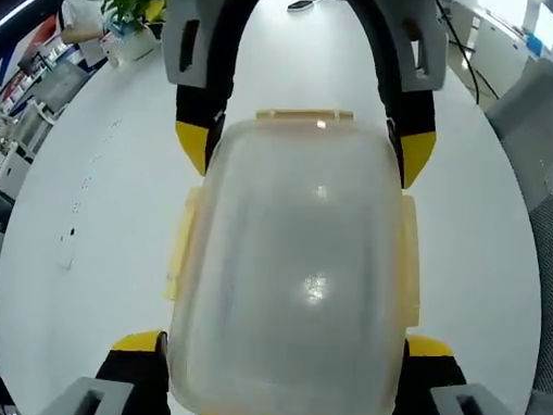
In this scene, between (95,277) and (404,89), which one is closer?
(404,89)

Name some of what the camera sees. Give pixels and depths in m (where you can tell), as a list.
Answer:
- clear container (294,277)
- white tabletop (103,211): 0.238 m
- yellow latches (180,244)
- clear lid (315,287)

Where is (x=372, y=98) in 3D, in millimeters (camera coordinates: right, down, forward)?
(115, -138, 244)

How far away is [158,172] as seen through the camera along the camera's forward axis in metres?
0.244

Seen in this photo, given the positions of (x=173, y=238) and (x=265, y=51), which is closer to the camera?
(x=173, y=238)

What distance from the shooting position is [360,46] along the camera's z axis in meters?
0.322

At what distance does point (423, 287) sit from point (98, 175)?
42.8cm

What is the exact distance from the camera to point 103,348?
157 mm

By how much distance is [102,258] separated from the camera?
0.206 meters

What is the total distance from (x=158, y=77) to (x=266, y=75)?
27.0 cm

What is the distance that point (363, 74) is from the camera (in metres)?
0.272

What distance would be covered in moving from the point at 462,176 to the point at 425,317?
14.9 centimetres

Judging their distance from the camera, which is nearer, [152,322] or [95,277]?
[152,322]

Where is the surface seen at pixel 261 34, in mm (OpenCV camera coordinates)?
(-37, -382, 398)

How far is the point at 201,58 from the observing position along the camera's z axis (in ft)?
0.273

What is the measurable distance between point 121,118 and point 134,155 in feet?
0.509

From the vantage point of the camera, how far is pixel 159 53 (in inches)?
19.38

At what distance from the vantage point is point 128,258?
0.199 m
